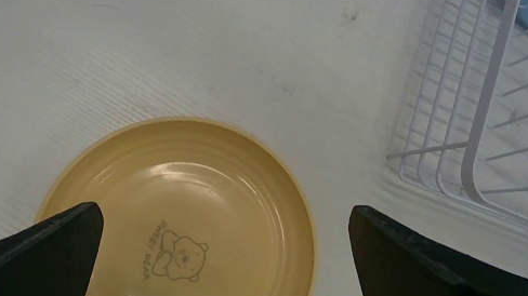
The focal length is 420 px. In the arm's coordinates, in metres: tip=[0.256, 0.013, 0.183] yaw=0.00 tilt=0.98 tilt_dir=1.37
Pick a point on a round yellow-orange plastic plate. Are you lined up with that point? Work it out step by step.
Round yellow-orange plastic plate: at (183, 259)
Spot straight below the gripper: (166, 201)
Gap right in the image ≈ 0.013 m
Gap up in the image ≈ -0.043 m
Image right, in the arm's axes = (cos(yaw), sin(yaw)) = (cos(0.00), sin(0.00)) = (1.000, 0.000)
Image up, in the arm's axes = (-sin(yaw), cos(yaw)) = (0.000, 1.000)
Move = gap right × image right + gap up × image up = 0.013 × (1.000, 0.000) + (-0.043) × (0.000, 1.000) = (0.013, -0.043) m
Goal = tip + move = (0.256, 0.013) + (0.013, -0.043) = (0.269, -0.030) m
Length of the move = √(0.013² + (-0.043)²) = 0.045 m
Lined up (within 0.02 m)? 0.045 ≥ 0.02, so no
